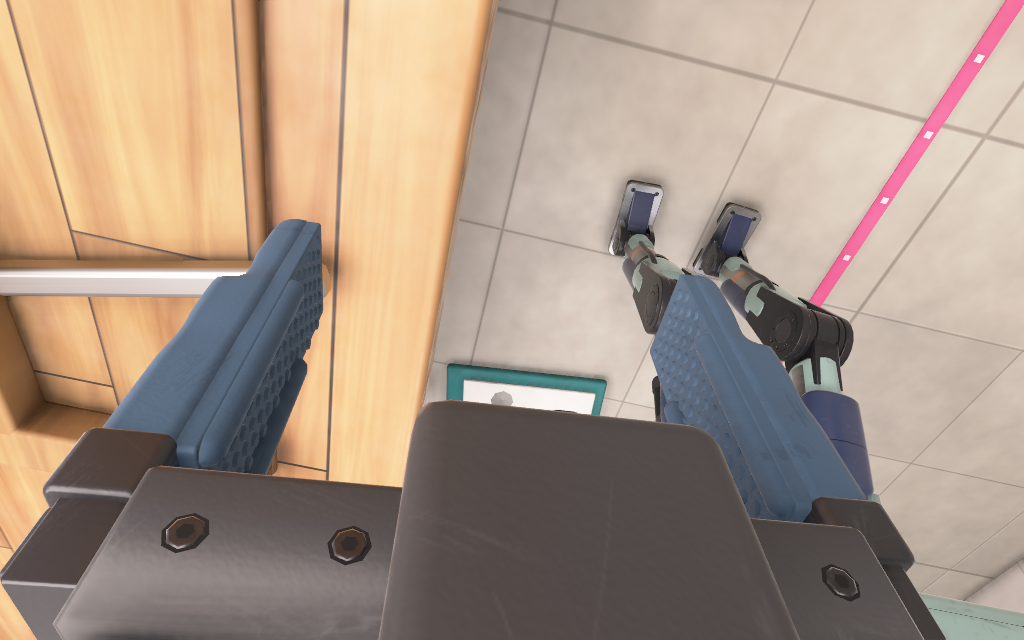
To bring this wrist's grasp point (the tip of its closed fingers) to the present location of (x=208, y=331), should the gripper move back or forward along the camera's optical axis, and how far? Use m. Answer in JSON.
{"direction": "back", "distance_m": 0.054}

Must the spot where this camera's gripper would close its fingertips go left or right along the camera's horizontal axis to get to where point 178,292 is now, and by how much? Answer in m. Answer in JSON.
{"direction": "left", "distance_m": 0.221}

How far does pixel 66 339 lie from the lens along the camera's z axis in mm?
443

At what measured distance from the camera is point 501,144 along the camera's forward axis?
1.092 metres

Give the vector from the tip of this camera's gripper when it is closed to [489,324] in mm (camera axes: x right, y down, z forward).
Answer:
(-50, 18, 1190)

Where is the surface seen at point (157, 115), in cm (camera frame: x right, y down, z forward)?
(-20.6, -11.9, 33.2)

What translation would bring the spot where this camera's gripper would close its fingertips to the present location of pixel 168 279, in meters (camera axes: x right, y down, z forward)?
(-0.225, -0.019, 0.221)

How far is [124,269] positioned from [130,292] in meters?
0.017

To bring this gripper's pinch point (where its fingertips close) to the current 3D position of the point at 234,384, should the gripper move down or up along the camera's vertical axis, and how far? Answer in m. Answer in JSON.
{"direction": "down", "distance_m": 0.019}

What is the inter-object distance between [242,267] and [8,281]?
0.550 feet

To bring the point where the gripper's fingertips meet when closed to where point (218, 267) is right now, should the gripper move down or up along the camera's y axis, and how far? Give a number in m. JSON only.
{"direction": "up", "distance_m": 0.027}

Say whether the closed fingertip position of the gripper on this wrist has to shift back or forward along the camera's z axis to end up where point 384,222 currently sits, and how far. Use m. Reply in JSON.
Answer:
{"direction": "forward", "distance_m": 0.218}

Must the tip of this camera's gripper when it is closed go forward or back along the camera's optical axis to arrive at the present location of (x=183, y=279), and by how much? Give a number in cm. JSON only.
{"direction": "forward", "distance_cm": 22.1}

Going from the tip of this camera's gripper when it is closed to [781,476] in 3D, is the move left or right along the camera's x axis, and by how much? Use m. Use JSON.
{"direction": "right", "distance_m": 0.051}

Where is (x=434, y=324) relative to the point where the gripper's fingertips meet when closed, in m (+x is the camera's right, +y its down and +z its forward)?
(-0.055, 0.011, 0.271)

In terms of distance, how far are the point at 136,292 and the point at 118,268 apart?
0.061ft

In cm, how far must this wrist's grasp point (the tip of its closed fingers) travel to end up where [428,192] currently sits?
22.2

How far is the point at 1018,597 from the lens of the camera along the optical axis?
67.23 inches

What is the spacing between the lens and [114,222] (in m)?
0.377

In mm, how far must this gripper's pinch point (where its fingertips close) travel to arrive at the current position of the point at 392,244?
245
